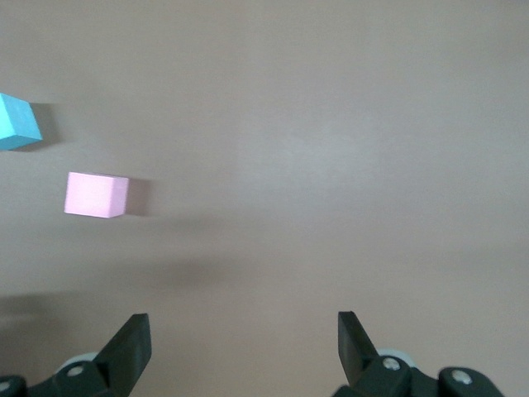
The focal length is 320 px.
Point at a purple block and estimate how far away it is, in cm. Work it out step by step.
Pixel: (94, 194)
Edge pixels: (94, 216), (99, 174)
Size in pixels = sqrt((99 - 94)^2 + (216 - 174)^2) = 42 px
Real size ≈ 5.9 cm
Depth = focal length * real size / size in pixels = 320 * 5.9 / 42 = 45.0 cm
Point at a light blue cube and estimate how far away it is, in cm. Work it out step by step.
Pixel: (19, 128)
Edge pixels: (21, 100), (21, 145)
Size in pixels = 145 - 100 = 45 px
Real size ≈ 6.7 cm
Depth = focal length * real size / size in pixels = 320 * 6.7 / 45 = 47.6 cm
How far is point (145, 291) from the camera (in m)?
0.520
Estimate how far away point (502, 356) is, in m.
0.548
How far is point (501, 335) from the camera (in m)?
0.547
